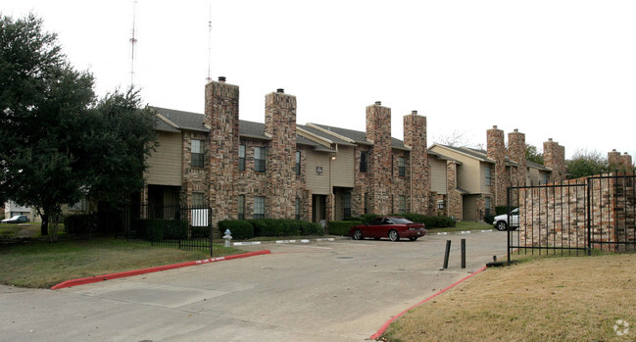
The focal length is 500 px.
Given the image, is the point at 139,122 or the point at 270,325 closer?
the point at 270,325

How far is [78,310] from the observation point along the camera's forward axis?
1034cm

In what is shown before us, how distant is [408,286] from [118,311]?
255 inches

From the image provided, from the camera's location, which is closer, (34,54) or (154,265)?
(154,265)

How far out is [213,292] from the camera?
12.0 metres

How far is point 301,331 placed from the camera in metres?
8.19

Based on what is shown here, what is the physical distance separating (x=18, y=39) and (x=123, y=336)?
57.6 ft

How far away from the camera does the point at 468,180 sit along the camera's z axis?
1779 inches

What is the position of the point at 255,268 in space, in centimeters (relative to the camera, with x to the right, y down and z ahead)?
(-198, 310, 1585)

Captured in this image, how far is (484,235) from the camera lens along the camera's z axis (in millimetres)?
30781

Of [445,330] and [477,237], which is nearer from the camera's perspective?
[445,330]

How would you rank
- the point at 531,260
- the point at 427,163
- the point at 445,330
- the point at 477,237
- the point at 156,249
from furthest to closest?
the point at 427,163, the point at 477,237, the point at 156,249, the point at 531,260, the point at 445,330

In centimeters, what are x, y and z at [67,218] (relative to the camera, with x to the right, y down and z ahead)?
(-1486, 279, 2969)

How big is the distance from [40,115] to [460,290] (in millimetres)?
18331

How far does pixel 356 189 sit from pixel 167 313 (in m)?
26.3

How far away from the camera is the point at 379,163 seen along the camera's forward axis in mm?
36375

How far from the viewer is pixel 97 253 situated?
18.6 meters

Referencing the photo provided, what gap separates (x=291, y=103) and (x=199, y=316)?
22.5 m

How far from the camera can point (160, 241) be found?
22.3 metres

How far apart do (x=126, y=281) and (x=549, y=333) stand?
11307mm

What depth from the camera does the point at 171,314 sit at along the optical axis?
9.74m

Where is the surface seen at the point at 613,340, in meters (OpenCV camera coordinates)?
(3.82, 2.19, 6.47)

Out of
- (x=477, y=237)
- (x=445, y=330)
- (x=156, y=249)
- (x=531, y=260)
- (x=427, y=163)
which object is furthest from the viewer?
(x=427, y=163)
